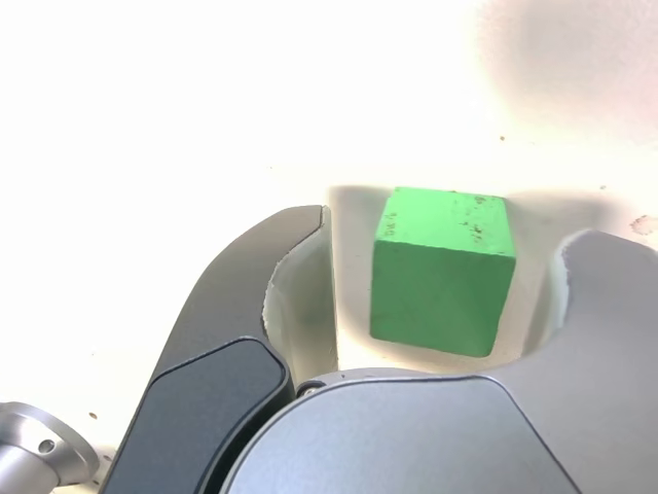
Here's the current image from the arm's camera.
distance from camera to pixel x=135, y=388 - 28.1 centimetres
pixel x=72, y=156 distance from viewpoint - 18.7 centimetres
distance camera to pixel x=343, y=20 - 12.5 centimetres
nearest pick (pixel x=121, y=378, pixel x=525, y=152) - pixel x=525, y=152
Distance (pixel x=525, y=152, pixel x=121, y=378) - 28.6 centimetres
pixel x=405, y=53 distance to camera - 12.5 centimetres
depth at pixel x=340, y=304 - 18.5 centimetres
